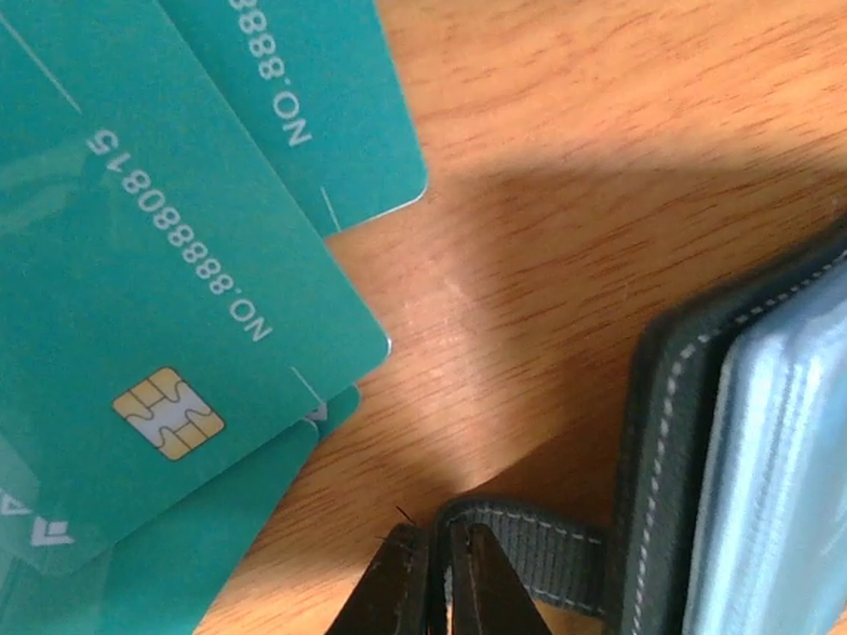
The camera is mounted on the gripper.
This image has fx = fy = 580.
How much lateral travel brings the tool tip in line with the teal card located at (304, 70), in cm? Reply in plain English.

Close to 1.5cm left.

As seen by the hand camera, should the hand move up or down to line up on the teal card located at (304, 70)? Reply in plain English.

In the picture, up.

